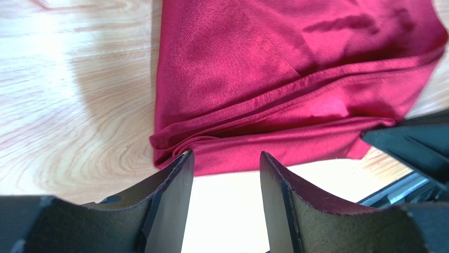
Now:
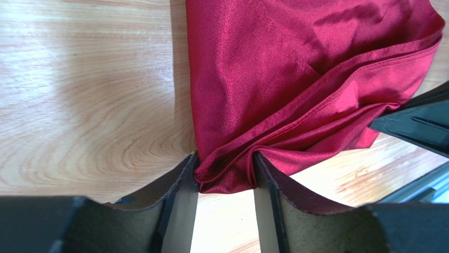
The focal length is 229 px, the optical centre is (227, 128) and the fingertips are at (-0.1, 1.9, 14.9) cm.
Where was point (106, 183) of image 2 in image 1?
[109, 185]
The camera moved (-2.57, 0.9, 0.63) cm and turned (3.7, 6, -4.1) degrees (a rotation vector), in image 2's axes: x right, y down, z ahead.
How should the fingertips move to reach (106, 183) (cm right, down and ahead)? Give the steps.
Same point in image 1: (109, 185)
Lens distortion: small
Corrected for the turn = (109, 185) rotated by (-3.7, -6, 4.1) degrees = (70, 195)
Shift in x = 70 - 106 = -36 px
Pixels from centre = 70 - 227 = -157 px
Depth = (focal length * move right - pixels from centre * move ahead) / shift = (229 * (-2.57) - (-157) * 0.63) / (-36) = (-588.53 - (-98.91)) / (-36) = -489.62 / (-36) = 13.6 cm
Right of the camera = (x - centre x) * depth / focal length = (106 - 227) * 13.6 / 229 = -7.2 cm
Down from the camera = (y - centre y) * depth / focal length = (183 - 128) * 13.6 / 229 = 3.3 cm
Offset = (right, down, depth) - fingertips = (-7.2, 3.3, 13.6) - (-0.1, 1.9, 14.9) = (-7.1, 1.4, -1.3) cm
Between the fingers? no
